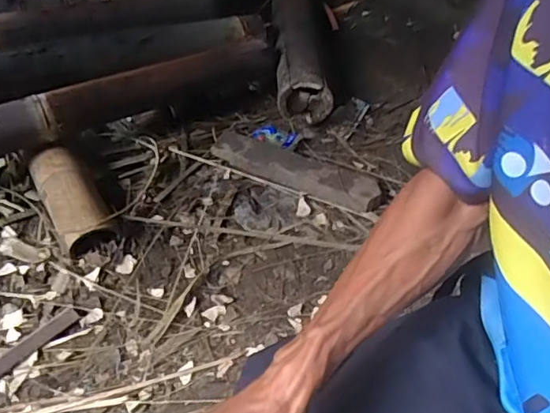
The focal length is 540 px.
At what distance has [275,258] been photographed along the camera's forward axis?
808 millimetres

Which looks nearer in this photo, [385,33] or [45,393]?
[45,393]

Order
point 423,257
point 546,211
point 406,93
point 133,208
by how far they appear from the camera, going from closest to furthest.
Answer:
point 546,211 < point 423,257 < point 133,208 < point 406,93

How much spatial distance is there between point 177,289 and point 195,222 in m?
0.118

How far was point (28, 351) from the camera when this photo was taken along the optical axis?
0.677 m

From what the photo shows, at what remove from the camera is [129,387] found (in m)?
0.658

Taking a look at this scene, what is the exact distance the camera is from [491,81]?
0.302 meters

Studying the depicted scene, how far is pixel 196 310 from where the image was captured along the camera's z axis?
0.745 m

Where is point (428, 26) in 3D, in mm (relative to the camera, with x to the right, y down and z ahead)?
(350, -411, 1232)

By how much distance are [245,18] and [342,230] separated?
461 millimetres

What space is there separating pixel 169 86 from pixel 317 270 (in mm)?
398

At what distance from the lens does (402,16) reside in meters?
1.251

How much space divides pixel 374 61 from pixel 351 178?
0.383m

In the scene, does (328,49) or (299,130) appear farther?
(328,49)

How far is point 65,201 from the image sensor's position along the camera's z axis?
767mm

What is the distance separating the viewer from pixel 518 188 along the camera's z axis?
29.0cm

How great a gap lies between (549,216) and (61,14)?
881mm

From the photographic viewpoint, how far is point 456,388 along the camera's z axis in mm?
470

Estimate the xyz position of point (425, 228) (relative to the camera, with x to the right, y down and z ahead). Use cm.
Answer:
(11.1, 1.6, 39.5)

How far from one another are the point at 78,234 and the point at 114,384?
20.6cm

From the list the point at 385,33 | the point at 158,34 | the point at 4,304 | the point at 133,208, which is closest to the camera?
the point at 4,304

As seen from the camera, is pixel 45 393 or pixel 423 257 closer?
pixel 423 257

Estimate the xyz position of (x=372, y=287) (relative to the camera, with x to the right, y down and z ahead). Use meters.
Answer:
(0.070, 0.059, 0.389)
